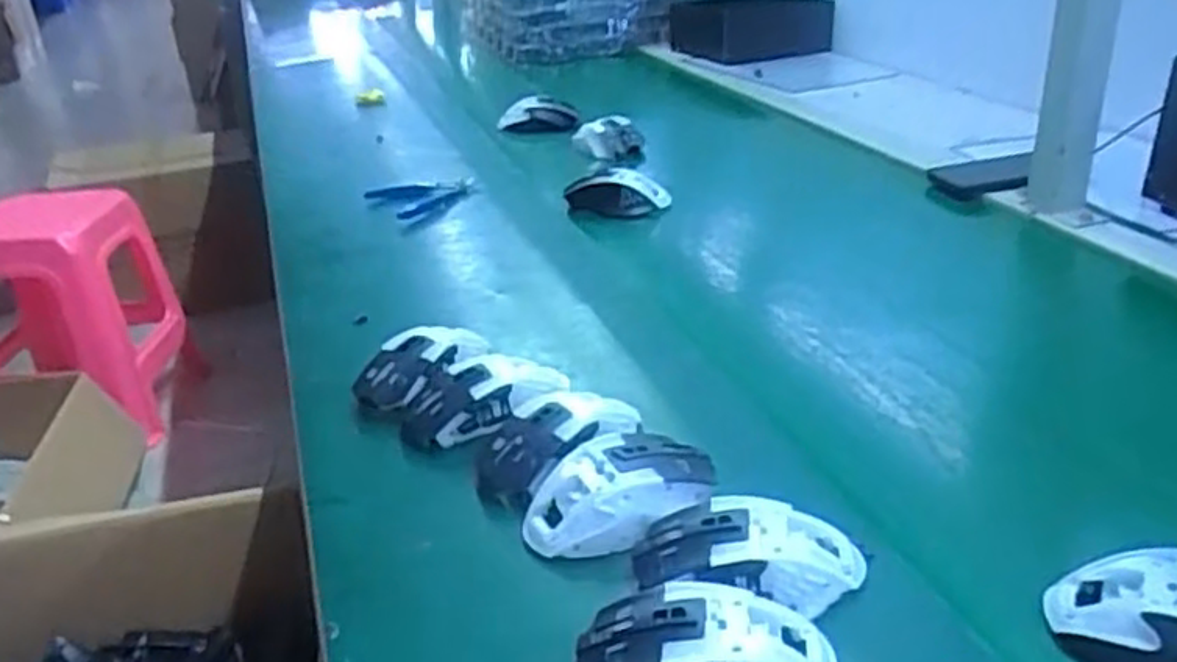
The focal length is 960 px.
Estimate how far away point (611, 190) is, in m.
0.986
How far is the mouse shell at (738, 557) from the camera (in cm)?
49.5
